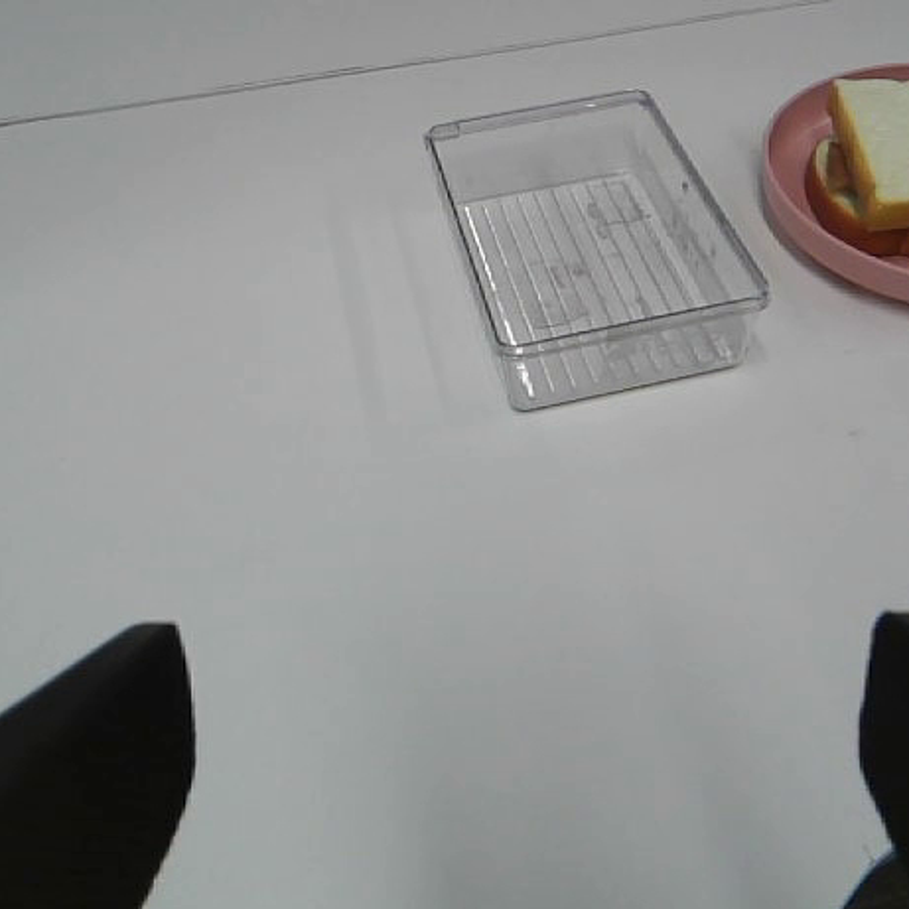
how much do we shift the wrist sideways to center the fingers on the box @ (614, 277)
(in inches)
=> right by 2.2 inches
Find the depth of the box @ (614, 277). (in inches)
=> approximately 21.2 inches
